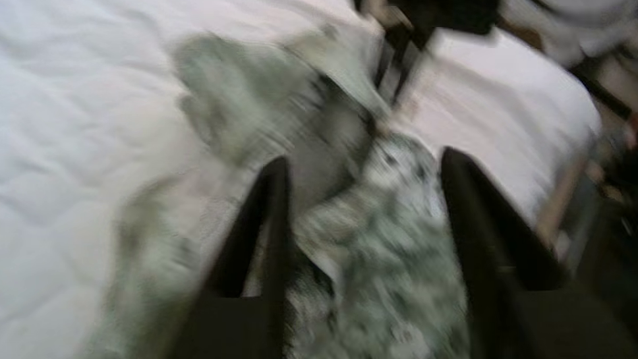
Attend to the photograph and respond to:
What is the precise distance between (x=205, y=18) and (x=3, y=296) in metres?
0.423

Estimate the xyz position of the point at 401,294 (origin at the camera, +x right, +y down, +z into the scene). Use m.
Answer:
(0.091, 0.128, 0.470)

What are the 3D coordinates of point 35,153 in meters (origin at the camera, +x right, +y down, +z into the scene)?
(-0.311, -0.029, 0.472)

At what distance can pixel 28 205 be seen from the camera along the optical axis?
450 millimetres

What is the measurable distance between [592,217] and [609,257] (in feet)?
0.179

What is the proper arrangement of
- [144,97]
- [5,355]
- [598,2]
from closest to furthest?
[5,355]
[144,97]
[598,2]

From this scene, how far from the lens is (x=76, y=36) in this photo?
55.5 centimetres

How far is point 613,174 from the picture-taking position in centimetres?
55.3

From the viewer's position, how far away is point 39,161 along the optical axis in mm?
469

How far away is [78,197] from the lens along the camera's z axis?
47.1cm

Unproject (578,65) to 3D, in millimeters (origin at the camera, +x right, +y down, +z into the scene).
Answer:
(800, -351, 1297)

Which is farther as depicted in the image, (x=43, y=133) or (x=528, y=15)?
(x=528, y=15)

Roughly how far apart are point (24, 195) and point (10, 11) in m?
0.273

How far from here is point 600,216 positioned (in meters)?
0.526

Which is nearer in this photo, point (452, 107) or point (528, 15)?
point (452, 107)

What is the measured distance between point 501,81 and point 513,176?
150 millimetres

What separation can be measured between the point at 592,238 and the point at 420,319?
0.240m

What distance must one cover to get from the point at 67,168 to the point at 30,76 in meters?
0.136

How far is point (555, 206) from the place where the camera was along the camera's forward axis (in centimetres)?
57.1

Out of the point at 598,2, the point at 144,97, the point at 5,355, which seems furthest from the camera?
the point at 598,2

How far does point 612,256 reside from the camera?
1.624 feet

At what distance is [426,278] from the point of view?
479mm

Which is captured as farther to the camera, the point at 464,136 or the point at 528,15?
the point at 528,15
